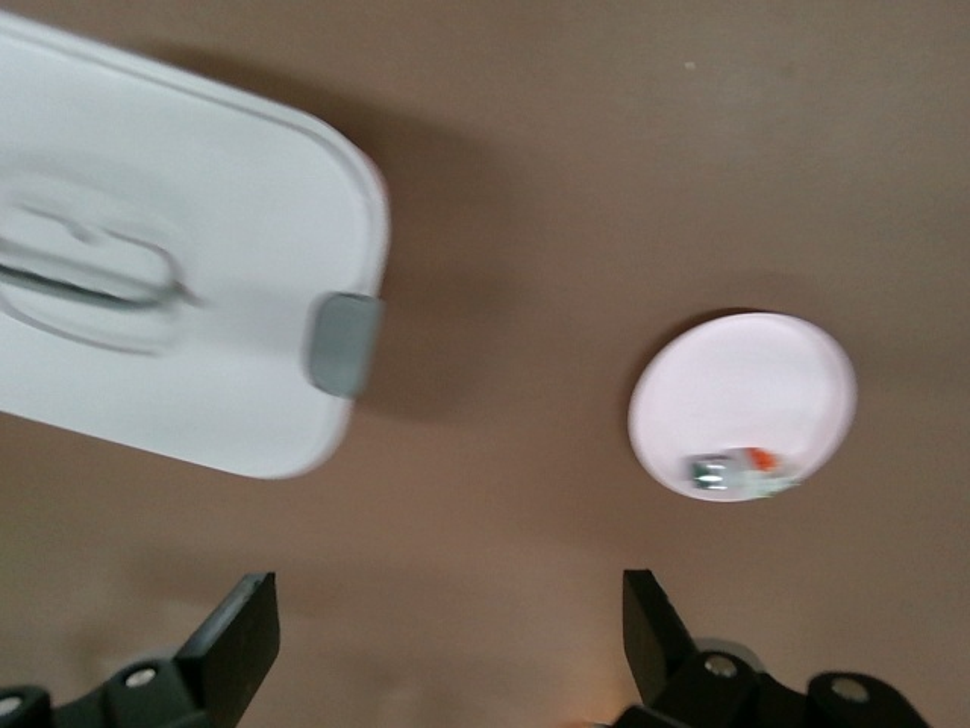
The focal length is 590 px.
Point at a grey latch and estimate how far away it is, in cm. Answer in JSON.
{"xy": [343, 343], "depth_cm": 34.3}
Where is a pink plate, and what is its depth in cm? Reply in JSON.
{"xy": [743, 398], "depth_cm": 51.6}
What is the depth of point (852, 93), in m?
0.42
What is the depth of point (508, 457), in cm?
55.5
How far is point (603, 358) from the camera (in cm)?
51.1
